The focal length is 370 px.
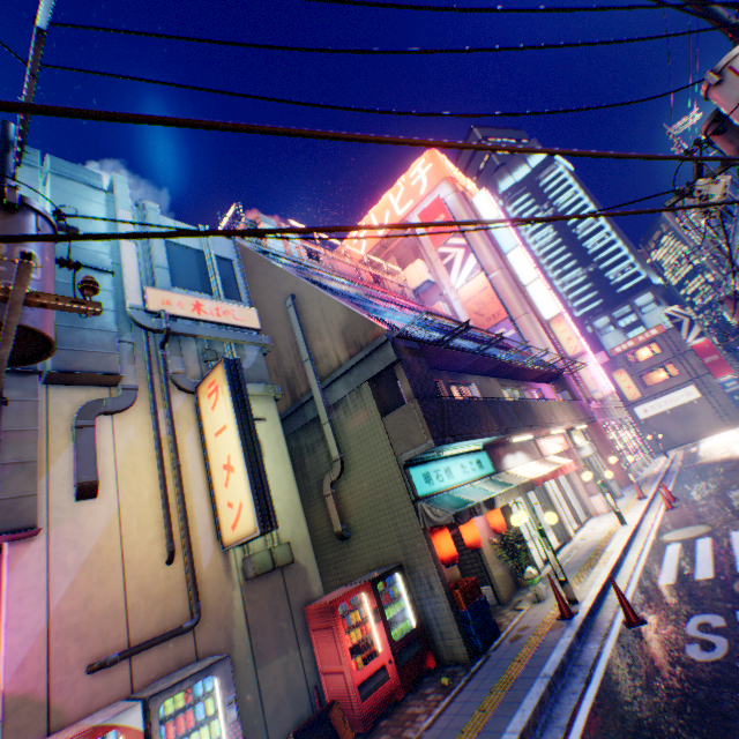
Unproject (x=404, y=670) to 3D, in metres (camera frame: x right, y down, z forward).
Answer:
(0.70, 6.01, 7.38)

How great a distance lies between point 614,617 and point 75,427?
1096cm

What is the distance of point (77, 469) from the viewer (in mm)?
6047

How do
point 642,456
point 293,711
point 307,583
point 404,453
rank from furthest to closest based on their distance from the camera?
point 642,456 > point 404,453 > point 307,583 > point 293,711

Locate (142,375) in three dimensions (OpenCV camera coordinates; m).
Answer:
(-4.72, 0.13, 7.68)

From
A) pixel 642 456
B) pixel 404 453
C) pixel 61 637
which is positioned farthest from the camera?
pixel 642 456

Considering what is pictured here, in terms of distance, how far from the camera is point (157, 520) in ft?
21.6

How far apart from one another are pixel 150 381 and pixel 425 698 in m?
8.02

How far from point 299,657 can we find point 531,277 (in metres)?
30.1

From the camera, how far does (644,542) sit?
11.8m

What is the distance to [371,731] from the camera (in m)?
6.36

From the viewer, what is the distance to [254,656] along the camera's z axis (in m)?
6.56

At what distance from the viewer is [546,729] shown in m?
5.13

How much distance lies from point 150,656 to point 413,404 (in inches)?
259

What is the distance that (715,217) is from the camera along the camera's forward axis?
22.3 feet

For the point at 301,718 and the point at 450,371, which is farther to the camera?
the point at 450,371

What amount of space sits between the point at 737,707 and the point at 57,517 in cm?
940

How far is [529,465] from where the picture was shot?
14008 millimetres

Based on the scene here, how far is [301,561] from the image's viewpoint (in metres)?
8.04

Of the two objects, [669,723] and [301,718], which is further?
[301,718]

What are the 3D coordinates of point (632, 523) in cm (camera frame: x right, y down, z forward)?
(973, 571, 1369)

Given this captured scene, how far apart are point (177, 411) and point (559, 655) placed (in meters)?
8.58

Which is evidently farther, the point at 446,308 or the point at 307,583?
the point at 446,308
